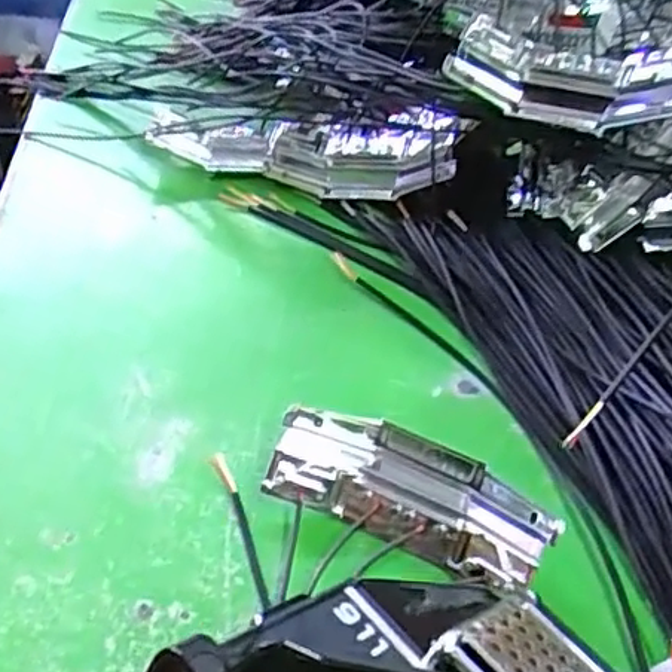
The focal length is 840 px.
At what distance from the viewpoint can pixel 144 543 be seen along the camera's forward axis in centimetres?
28.5

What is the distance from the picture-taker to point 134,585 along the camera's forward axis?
273 mm

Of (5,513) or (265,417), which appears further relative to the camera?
(265,417)

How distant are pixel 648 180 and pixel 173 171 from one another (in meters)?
0.24

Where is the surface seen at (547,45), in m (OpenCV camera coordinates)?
(0.095, -0.130, 0.368)

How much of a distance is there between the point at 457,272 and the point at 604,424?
0.12m

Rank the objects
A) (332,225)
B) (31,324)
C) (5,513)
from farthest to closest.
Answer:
(332,225)
(31,324)
(5,513)

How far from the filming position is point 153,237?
42.2cm

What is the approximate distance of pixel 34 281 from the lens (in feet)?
1.28

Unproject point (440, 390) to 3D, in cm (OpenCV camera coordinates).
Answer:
(4.4, 2.2, 34.9)

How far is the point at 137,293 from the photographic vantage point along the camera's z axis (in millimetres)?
395

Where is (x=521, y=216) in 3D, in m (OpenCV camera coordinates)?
(0.092, -0.060, 0.413)

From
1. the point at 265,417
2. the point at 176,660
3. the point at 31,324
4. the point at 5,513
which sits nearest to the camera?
the point at 176,660

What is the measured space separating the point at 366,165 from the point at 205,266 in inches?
3.98

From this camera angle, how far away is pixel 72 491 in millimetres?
302

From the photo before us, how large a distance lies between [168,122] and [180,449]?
0.21m

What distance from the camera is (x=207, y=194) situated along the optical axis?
0.45 m

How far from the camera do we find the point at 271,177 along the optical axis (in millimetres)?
450

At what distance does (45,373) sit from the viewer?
1.154ft

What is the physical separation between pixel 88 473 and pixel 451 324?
171 millimetres

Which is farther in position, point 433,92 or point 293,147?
point 293,147

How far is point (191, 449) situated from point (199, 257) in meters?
0.12
